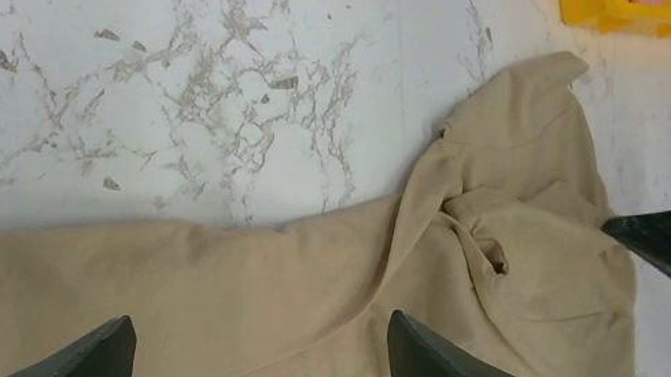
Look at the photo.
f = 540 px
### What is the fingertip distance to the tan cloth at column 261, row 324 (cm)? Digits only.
22.1

